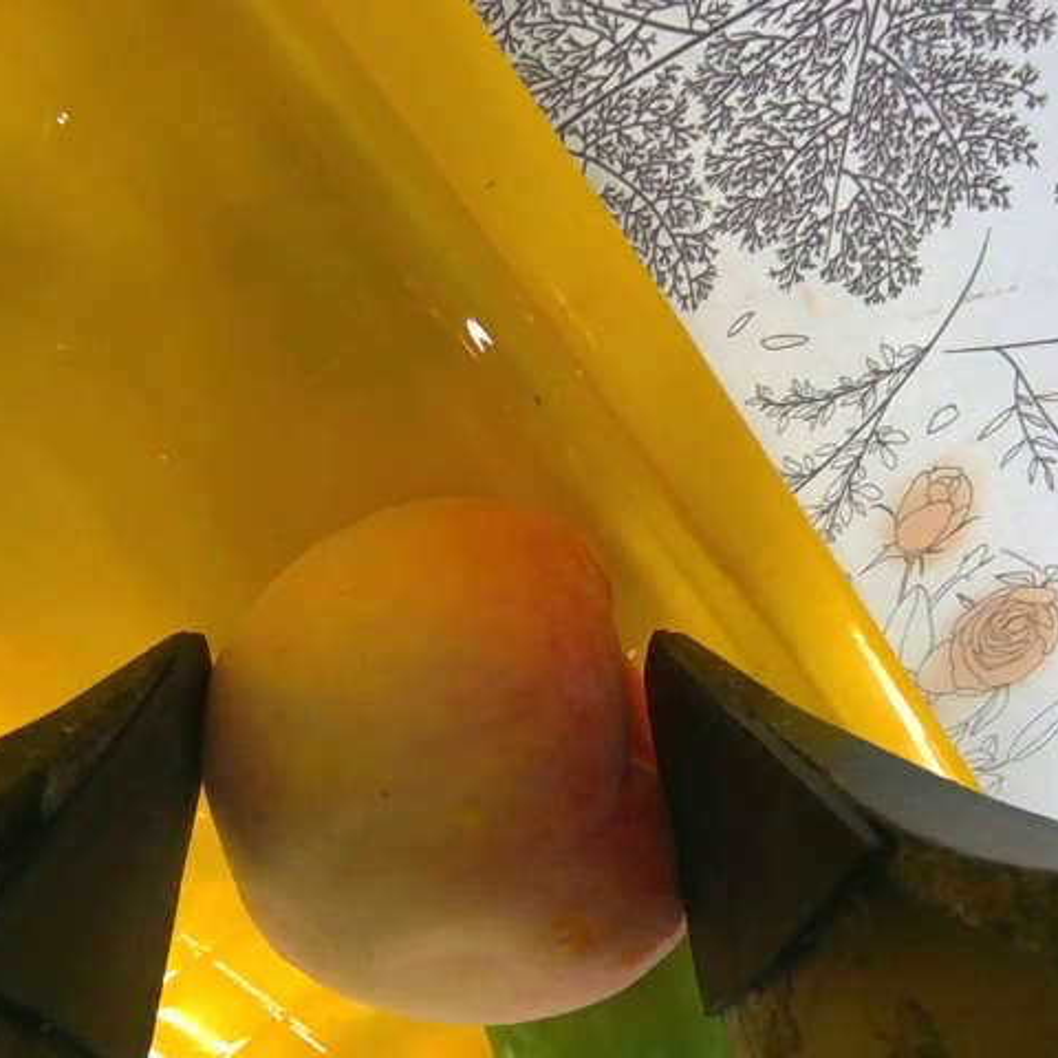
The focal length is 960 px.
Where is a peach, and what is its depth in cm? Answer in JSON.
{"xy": [437, 805], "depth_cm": 11.9}
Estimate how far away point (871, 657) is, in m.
0.129
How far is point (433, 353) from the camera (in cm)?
16.5
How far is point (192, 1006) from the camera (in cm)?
21.7
